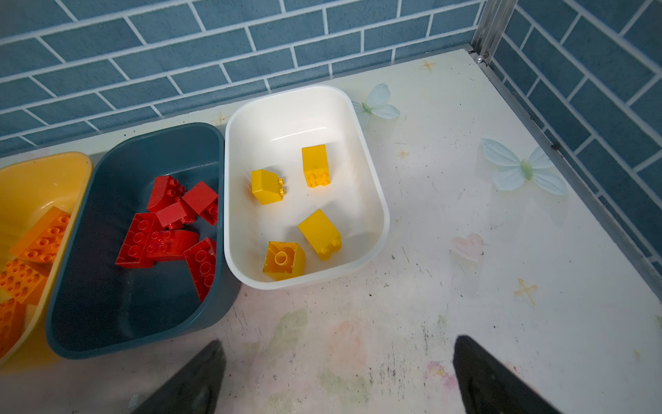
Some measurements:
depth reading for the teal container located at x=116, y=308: 267 mm
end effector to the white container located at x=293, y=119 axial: 313 mm
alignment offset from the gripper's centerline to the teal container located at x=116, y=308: left by 251 mm and down by 122 mm
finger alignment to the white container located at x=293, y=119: left by 60 mm and up by 48 mm
